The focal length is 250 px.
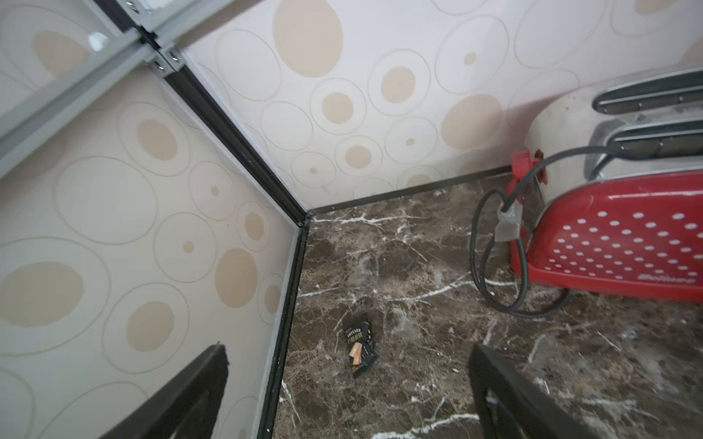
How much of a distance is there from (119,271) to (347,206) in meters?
0.421

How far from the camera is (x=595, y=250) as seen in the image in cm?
27.3

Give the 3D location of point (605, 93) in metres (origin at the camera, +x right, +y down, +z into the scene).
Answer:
(0.285, -0.131, 0.273)

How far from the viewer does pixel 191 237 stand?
1.321 ft

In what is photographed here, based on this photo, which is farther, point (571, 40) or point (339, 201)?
point (339, 201)

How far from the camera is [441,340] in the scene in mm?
374

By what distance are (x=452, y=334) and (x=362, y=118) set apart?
0.382 m

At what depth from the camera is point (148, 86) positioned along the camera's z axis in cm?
38.0

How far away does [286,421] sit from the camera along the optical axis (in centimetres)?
39.4

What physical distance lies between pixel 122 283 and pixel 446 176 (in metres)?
0.588

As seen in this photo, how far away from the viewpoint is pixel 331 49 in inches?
15.21

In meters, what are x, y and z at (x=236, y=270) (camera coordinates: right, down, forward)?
(-0.217, 0.094, 0.478)

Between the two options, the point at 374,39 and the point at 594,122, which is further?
the point at 374,39

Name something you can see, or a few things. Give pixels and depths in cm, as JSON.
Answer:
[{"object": "small black packet", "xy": [359, 344], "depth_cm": 39.6}]

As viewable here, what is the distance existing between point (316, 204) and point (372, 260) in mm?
247

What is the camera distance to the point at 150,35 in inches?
14.08

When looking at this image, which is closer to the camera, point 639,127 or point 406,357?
point 639,127

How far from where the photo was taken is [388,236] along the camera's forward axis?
0.512 m
